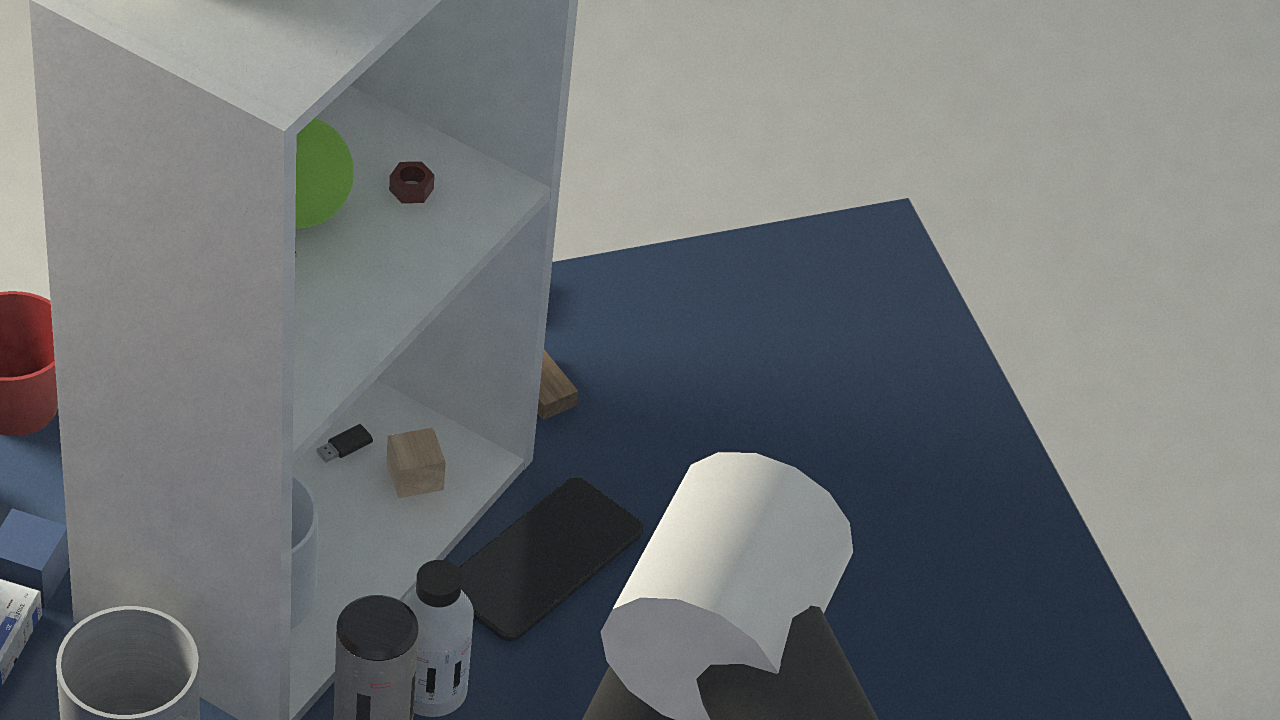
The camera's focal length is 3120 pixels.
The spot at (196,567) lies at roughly 203 centimeters from the camera.
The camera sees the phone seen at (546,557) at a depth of 223 centimeters.
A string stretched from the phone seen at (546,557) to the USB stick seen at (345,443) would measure 17 centimeters.
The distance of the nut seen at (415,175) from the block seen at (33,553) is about 38 centimeters.
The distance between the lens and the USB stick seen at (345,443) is 227 centimeters.
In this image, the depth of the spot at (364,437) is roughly 227 centimeters.
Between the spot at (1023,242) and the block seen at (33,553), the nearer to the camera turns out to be the block seen at (33,553).
